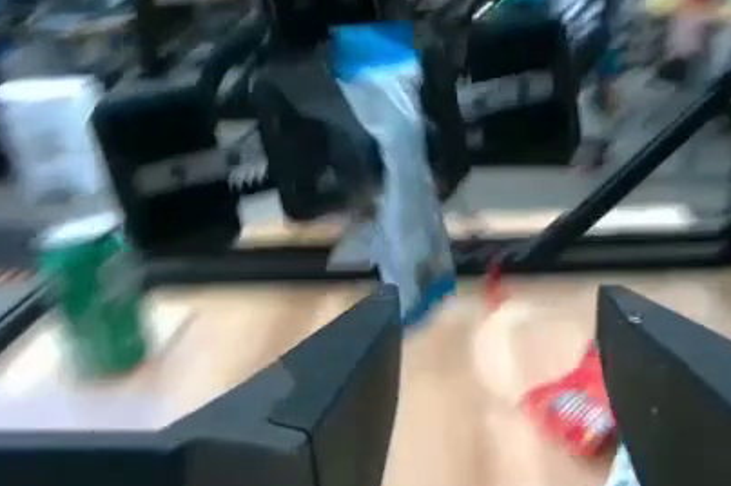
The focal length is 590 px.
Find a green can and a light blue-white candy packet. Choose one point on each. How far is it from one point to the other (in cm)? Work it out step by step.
Green can: at (86, 256), depth: about 43.8 cm
Light blue-white candy packet: at (419, 276), depth: about 17.7 cm
Offset in the image plane: about 26.4 cm
Depth offset = 43.8 - 17.7 = 26.1 cm
Total distance = sqrt(offset in the image plane^2 + depth offset^2) = sqrt(26.4^2 + 26.1^2) = 37.1 cm
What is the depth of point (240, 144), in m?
0.221
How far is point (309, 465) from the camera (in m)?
0.058
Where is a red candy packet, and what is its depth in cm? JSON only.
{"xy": [565, 403], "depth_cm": 44.2}
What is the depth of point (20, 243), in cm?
279.9
